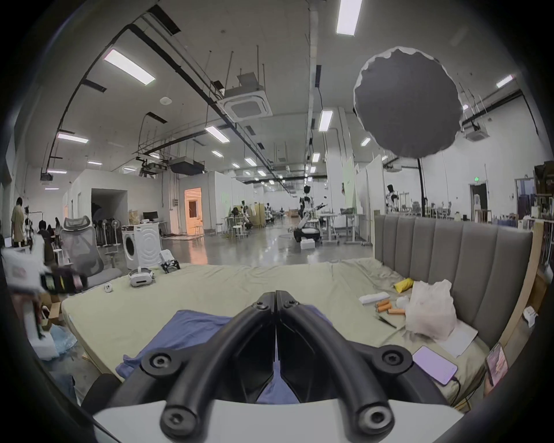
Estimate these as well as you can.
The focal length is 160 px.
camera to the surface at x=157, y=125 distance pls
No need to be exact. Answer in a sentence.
The surface at x=157, y=125 has a depth from the camera of 533 centimeters.
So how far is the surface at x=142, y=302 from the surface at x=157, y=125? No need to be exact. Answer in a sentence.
The Euclidean distance from the surface at x=142, y=302 to the surface at x=157, y=125 measures 823 centimeters.
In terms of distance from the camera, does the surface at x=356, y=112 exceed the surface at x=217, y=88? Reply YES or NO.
NO
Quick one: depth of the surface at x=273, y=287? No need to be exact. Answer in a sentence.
Seen from the camera, the surface at x=273, y=287 lies at a depth of 86 centimeters.
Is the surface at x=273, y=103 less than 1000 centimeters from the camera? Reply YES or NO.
YES
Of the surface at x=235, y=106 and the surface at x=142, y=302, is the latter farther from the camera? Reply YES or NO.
NO
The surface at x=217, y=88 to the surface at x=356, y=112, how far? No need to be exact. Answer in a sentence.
Measured point to point, the surface at x=217, y=88 and the surface at x=356, y=112 are 545 centimeters apart.
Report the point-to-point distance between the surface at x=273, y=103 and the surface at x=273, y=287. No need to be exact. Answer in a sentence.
Between the surface at x=273, y=103 and the surface at x=273, y=287, the distance is 677 centimeters.
